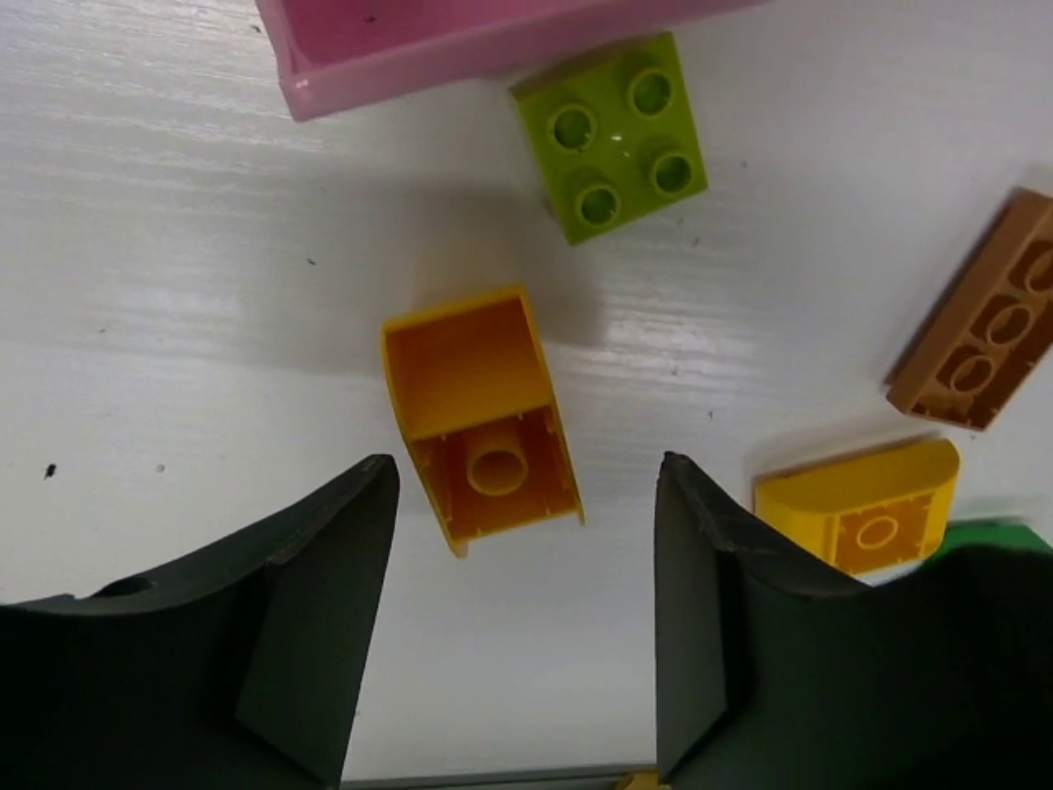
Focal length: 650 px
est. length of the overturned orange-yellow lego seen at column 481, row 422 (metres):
0.051
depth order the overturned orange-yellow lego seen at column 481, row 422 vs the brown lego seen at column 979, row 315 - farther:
brown lego
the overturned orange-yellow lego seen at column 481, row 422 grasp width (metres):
0.031
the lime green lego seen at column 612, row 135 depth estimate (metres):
0.126
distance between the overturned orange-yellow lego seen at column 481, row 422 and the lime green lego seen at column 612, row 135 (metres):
0.062
